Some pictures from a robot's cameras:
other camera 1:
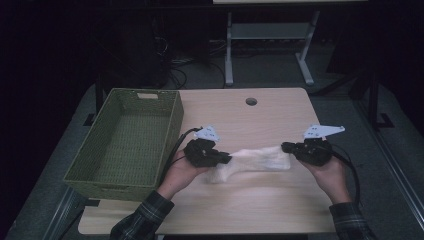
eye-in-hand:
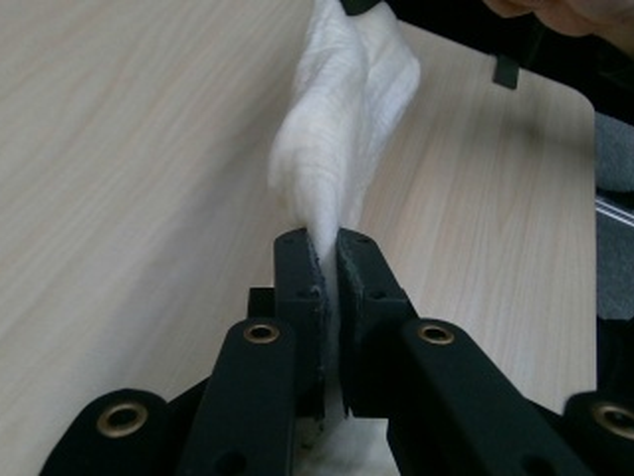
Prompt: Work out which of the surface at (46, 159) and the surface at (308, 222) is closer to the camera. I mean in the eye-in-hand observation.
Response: surface at (308, 222)

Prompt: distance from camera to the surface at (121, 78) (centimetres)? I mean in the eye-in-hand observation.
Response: 29.9

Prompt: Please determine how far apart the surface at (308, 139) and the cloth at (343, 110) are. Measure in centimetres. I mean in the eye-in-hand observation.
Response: 2.2

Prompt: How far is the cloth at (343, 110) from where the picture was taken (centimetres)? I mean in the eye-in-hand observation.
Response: 13.3

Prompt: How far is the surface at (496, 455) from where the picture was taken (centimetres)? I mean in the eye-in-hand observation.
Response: 5.0

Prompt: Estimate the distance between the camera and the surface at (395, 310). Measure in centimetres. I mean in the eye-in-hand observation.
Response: 8.0

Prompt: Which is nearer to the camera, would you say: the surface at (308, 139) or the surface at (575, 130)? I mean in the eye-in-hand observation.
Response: surface at (308, 139)

